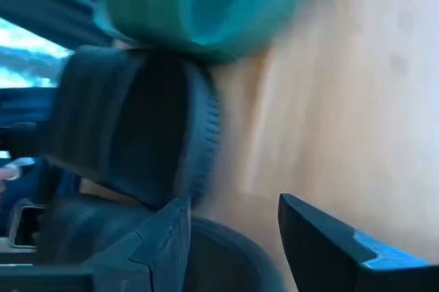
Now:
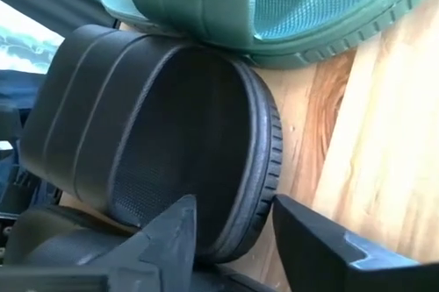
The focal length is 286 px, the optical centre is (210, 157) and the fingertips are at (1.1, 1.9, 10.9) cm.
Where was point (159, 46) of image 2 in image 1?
[136, 59]
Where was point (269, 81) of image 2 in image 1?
[216, 74]
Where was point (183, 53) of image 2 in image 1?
[150, 62]
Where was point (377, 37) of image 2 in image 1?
[283, 33]
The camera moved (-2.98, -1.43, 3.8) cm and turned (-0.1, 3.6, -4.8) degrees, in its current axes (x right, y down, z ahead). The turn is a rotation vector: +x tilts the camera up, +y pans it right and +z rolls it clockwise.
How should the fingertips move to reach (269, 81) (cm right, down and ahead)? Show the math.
Match in image 1: (216, 74)
Lens distortion: small
Corrected for the turn = (216, 74) rotated by (0.1, -3.6, 4.8) degrees = (205, 74)
Parallax in x = 205 - 269 = -64 px
Pixels from centre = 205 - 210 = -5 px
Depth = (focal length * move right - pixels from centre * move ahead) / parallax = (286 * (-2.98) - (-5) * 3.8) / (-64) = (-852.28 - (-19)) / (-64) = -833.28 / (-64) = 13.0 cm
Right of the camera = (x - centre x) * depth / focal length = (269 - 210) * 13.0 / 286 = 2.7 cm
Down from the camera = (y - centre y) * depth / focal length = (81 - 157) * 13.0 / 286 = -3.5 cm
Offset = (right, down, depth) - fingertips = (2.7, -3.5, 13.0) - (1.1, 1.9, 10.9) = (1.6, -5.4, 2.1) cm
Between the fingers? no
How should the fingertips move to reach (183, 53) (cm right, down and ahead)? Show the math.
Match in image 1: (150, 62)
Lens distortion: small
Corrected for the turn = (150, 62) rotated by (0.1, -3.6, 4.8) degrees = (139, 55)
Parallax in x = 139 - 183 = -44 px
Pixels from centre = 139 - 210 = -71 px
Depth = (focal length * move right - pixels from centre * move ahead) / parallax = (286 * (-2.98) - (-71) * 3.8) / (-44) = (-852.28 - (-269.8)) / (-44) = -582.48 / (-44) = 13.2 cm
Right of the camera = (x - centre x) * depth / focal length = (183 - 210) * 13.2 / 286 = -1.2 cm
Down from the camera = (y - centre y) * depth / focal length = (53 - 157) * 13.2 / 286 = -4.8 cm
Offset = (right, down, depth) - fingertips = (-1.2, -4.8, 13.2) - (1.1, 1.9, 10.9) = (-2.3, -6.7, 2.3) cm
Between the fingers? no
